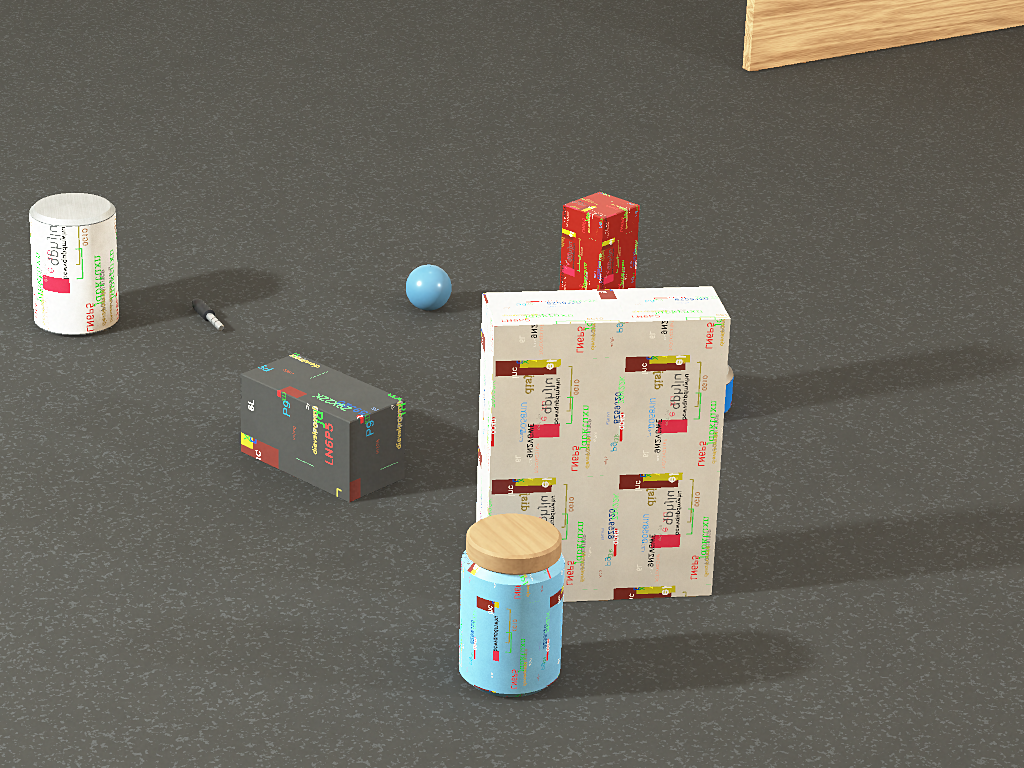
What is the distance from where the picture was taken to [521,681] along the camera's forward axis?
5.999 feet

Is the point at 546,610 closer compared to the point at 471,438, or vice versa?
the point at 546,610

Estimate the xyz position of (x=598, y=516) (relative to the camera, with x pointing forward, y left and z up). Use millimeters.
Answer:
(1937, -62, -95)

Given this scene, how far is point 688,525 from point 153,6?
155.6cm

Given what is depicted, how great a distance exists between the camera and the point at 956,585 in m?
2.004

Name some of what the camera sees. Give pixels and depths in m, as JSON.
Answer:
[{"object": "jar", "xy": [511, 605], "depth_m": 1.803}, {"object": "plug", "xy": [206, 313], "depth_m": 2.408}]

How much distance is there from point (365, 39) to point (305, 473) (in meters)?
1.171

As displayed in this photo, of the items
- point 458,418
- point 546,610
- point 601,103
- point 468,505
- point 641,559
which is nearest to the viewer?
point 546,610

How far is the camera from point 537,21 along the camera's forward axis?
3281 mm

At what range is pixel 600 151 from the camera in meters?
2.858

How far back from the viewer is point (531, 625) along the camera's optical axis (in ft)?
5.947

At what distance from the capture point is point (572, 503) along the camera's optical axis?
192.9cm

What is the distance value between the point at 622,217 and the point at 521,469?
31.9 cm

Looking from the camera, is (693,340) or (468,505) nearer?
(693,340)

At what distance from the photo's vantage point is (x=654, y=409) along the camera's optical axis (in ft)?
6.259

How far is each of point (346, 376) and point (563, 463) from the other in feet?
0.955

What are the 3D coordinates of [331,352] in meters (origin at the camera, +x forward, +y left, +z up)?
(2.358, 0.157, 0.027)

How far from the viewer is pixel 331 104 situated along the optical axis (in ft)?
9.749
